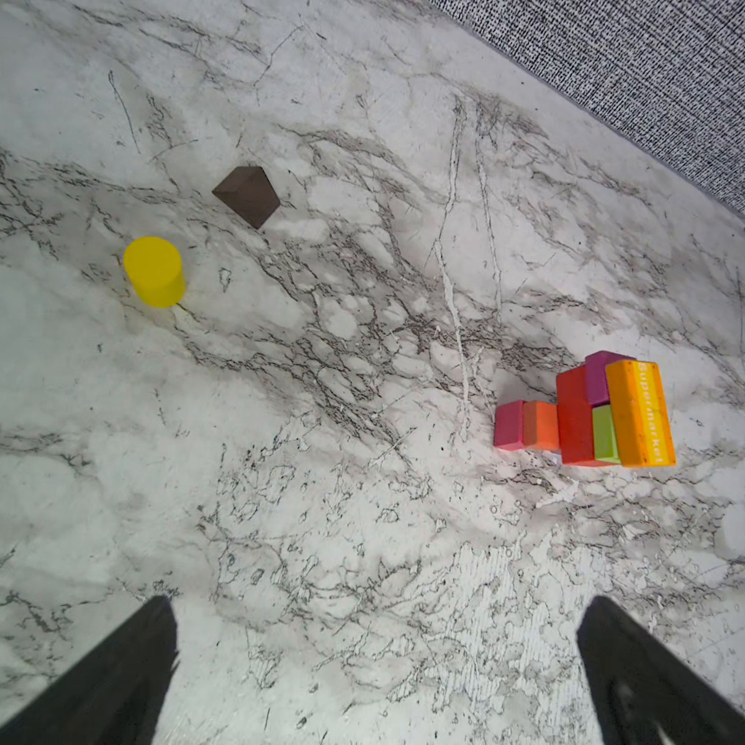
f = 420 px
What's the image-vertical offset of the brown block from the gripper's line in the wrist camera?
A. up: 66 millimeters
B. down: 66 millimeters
A. up: 66 millimeters

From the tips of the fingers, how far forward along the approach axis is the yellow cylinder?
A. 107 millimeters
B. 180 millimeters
B. 180 millimeters

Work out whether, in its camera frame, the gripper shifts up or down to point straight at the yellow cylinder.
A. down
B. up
B. up

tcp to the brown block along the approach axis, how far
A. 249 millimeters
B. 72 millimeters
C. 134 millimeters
A. 249 millimeters

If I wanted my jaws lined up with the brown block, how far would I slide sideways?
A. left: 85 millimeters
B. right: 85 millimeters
A. left: 85 millimeters

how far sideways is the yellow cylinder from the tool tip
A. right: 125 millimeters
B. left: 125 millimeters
B. left: 125 millimeters

